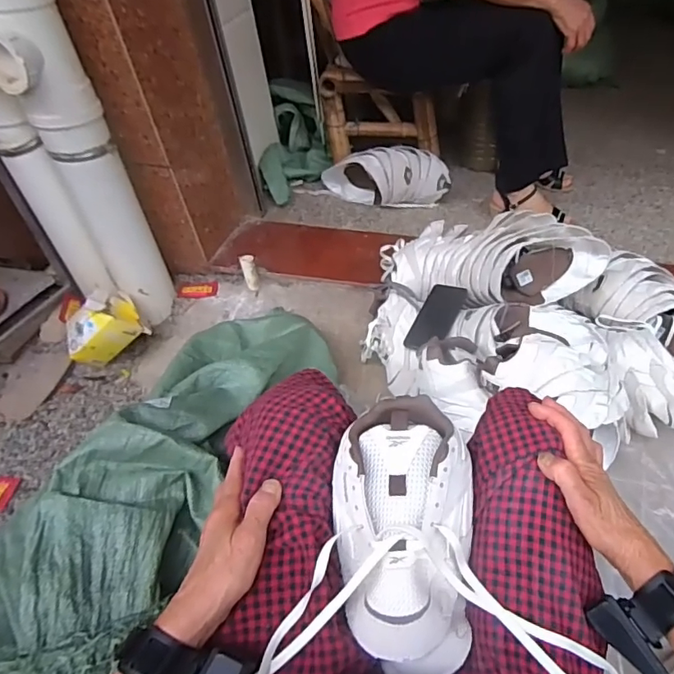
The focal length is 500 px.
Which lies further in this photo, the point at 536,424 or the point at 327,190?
the point at 327,190

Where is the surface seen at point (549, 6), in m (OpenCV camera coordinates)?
(0.426, -0.647, 0.987)

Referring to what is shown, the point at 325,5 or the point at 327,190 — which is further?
the point at 327,190

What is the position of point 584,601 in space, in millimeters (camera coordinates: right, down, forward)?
(212, 228, 386)

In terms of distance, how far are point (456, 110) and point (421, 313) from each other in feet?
2.587

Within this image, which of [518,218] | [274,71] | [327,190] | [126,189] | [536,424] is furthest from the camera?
[274,71]

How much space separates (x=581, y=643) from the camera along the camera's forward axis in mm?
370

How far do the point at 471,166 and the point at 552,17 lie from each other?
504 millimetres

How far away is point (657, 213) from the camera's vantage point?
1.261 m

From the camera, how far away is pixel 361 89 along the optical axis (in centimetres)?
135.6

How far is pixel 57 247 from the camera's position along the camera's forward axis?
1.226 meters

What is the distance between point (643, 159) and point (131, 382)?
5.100 ft

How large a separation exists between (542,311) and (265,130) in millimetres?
986

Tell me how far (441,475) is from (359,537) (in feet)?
0.292

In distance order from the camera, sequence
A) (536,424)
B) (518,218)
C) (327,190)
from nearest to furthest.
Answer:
(536,424) < (518,218) < (327,190)

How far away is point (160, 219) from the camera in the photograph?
3.994ft

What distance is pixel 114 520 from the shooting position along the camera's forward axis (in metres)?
0.560

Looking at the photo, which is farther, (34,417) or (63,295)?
(63,295)

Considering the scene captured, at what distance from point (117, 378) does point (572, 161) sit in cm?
136.4

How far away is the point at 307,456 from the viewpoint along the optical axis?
480mm

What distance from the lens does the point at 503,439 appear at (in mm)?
454

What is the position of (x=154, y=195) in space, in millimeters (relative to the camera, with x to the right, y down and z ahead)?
(-369, -291, 1182)

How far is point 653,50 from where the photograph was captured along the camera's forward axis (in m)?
2.023
